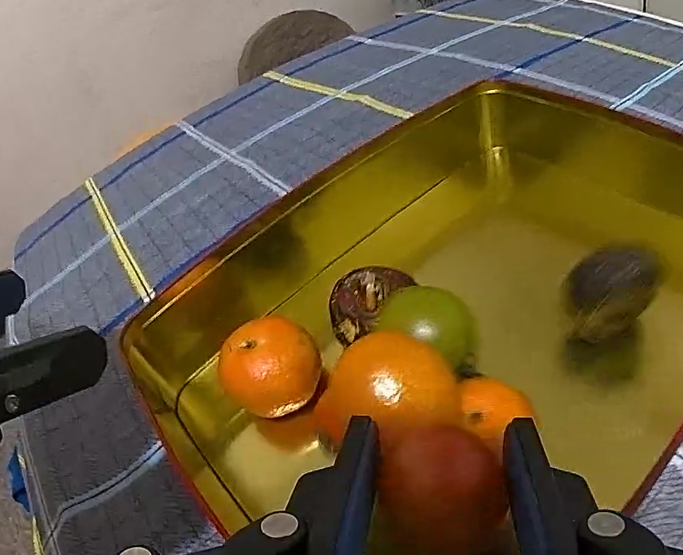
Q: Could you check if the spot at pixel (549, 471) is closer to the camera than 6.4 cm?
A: no
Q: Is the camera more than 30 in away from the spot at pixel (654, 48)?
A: no
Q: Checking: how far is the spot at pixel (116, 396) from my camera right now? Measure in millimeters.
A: 231 mm
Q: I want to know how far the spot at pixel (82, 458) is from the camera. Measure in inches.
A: 8.1 in
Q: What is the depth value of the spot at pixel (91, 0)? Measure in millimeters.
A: 1195 mm
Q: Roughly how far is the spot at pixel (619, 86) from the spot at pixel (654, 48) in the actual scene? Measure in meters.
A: 0.113 m
